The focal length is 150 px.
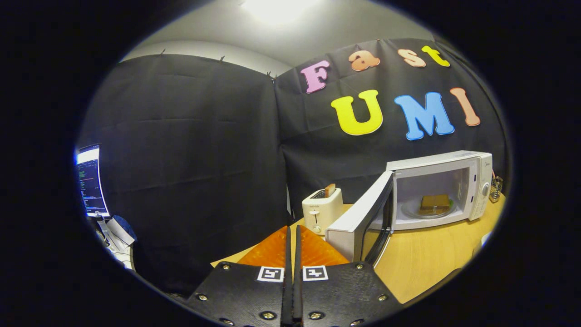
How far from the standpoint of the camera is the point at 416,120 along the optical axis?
555 mm

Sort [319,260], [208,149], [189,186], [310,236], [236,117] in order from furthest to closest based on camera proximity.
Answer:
[236,117], [208,149], [189,186], [310,236], [319,260]

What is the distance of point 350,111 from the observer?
0.805 metres

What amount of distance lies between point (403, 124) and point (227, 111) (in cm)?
105.5

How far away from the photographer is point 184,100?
1.967ft

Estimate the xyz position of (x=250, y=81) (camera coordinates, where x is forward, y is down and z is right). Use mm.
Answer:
(946, -792, -352)

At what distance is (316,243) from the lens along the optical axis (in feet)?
0.353

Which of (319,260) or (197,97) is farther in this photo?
(197,97)

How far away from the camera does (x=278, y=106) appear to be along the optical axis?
44.20 inches

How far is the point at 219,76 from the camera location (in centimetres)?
75.5

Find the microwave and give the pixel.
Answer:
(458, 169)

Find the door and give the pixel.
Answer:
(363, 213)

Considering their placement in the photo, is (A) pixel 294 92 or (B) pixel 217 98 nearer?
(B) pixel 217 98

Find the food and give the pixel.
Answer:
(434, 204)

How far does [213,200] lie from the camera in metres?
0.724

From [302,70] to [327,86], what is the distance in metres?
0.332

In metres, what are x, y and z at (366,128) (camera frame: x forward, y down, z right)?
(0.762, -0.269, 0.412)

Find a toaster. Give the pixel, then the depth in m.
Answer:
(322, 210), 0.492 m

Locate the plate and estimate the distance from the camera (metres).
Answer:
(411,210), 0.408 metres

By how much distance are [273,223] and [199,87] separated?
3.880ft

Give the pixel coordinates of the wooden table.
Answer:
(426, 263)

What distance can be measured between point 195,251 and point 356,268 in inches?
36.35

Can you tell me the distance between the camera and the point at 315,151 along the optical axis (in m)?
0.982
